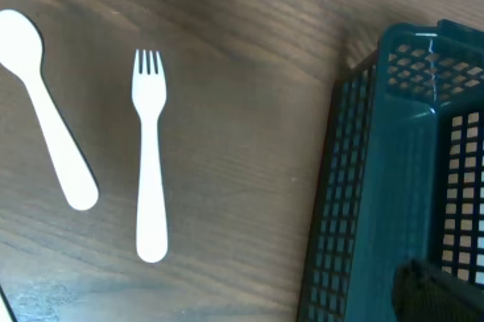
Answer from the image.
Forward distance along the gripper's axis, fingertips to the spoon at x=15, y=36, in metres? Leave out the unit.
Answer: 0.246
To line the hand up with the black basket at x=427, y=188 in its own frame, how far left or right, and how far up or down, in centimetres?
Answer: 20.1 right, 13.0 down
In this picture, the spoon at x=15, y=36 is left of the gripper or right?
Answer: left
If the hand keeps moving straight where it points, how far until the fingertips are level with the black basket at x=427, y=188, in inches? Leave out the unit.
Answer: 9.1
